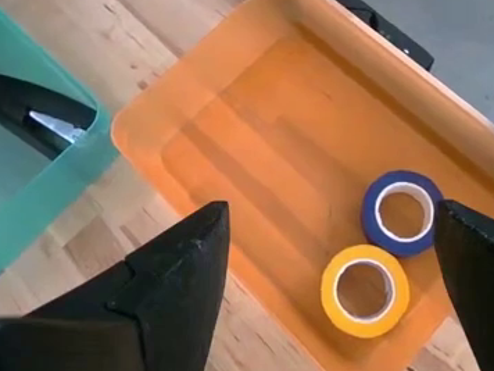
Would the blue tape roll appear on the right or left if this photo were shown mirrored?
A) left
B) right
A) left
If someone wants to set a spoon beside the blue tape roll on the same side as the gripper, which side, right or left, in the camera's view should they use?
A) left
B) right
A) left
